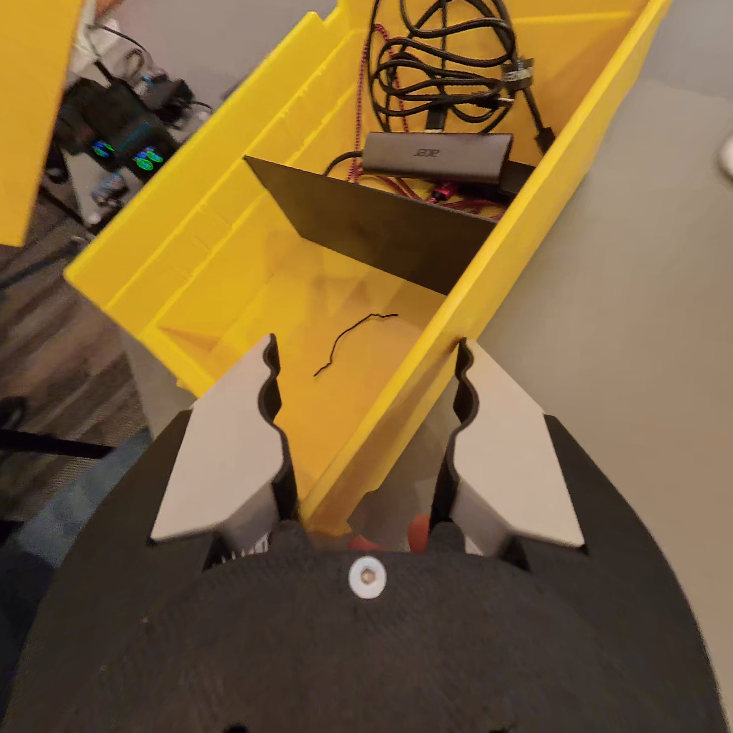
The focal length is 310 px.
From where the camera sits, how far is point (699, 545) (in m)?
0.130

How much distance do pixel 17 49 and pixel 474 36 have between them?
23.8 centimetres

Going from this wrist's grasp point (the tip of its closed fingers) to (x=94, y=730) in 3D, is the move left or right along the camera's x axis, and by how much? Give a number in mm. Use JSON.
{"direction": "left", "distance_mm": 32}

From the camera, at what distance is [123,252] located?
7.31 inches

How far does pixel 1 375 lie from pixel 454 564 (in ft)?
8.395

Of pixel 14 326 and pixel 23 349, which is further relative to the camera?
pixel 14 326

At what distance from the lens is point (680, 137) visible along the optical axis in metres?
0.206

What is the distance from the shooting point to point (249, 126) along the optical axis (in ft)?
0.670

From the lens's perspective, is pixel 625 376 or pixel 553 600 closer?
pixel 553 600

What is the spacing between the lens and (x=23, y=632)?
0.612 ft

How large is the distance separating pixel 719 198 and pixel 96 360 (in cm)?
197.2

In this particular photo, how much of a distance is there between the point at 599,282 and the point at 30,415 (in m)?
2.165

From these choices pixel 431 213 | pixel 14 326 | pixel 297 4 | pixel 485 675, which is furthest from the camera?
pixel 14 326

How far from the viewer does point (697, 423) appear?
0.146 metres

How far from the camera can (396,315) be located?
0.688 ft

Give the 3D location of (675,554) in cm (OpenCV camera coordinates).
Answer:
(13.2, 8.0, 13.1)

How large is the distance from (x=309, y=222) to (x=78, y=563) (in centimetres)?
22.4

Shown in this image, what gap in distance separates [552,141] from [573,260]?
0.074 meters

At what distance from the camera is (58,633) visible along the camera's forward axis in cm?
4.6

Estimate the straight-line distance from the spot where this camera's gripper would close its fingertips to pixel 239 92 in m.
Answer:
0.185

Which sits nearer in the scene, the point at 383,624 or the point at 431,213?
the point at 383,624

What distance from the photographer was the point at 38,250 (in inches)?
83.16

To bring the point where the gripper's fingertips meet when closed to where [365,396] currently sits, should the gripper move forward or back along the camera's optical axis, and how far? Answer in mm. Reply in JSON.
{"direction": "forward", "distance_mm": 43}

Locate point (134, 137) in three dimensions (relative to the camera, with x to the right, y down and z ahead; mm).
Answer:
(-303, -300, 402)

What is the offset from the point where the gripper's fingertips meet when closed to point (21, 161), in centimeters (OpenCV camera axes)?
(-19.2, -9.9, 1.8)

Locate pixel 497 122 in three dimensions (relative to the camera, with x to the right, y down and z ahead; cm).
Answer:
(8.0, -15.0, 18.9)

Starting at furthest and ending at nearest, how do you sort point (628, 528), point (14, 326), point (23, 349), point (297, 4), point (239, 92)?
point (14, 326) > point (23, 349) > point (297, 4) > point (239, 92) > point (628, 528)
